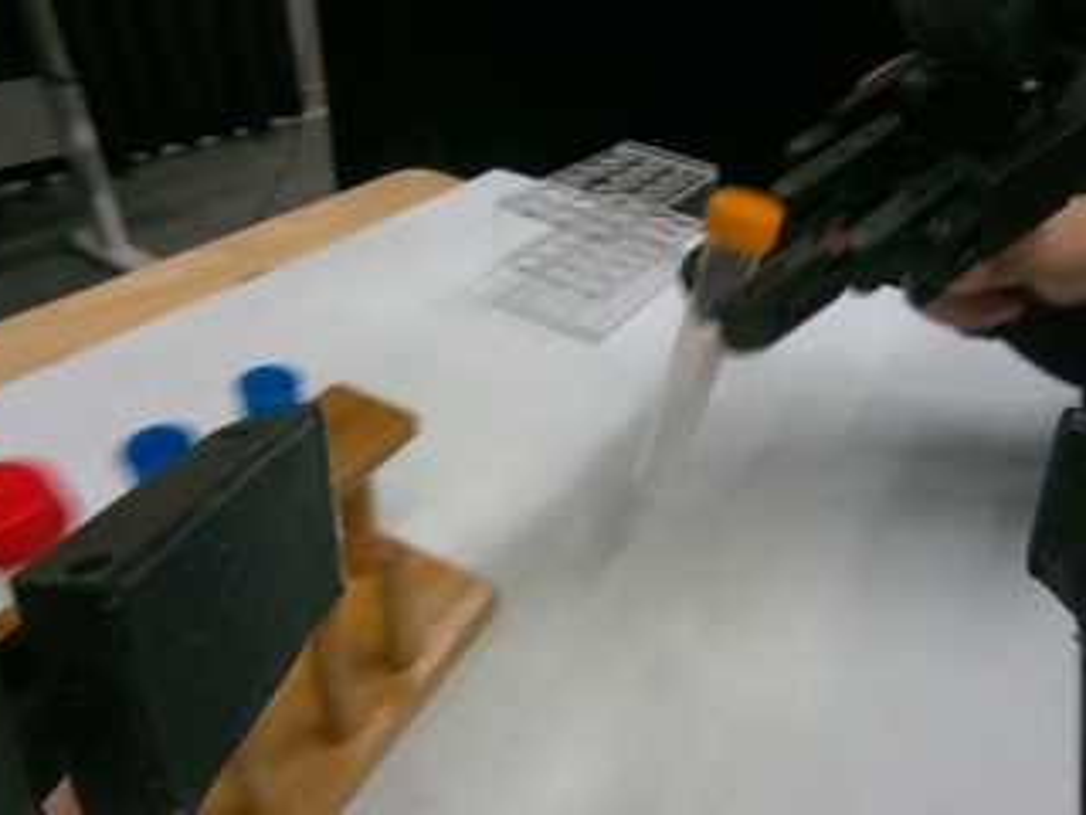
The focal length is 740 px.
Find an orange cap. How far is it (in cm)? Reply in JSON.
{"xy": [741, 212], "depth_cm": 20.5}
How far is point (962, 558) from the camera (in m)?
0.343
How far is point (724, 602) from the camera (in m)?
0.307
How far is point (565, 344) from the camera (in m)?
0.453
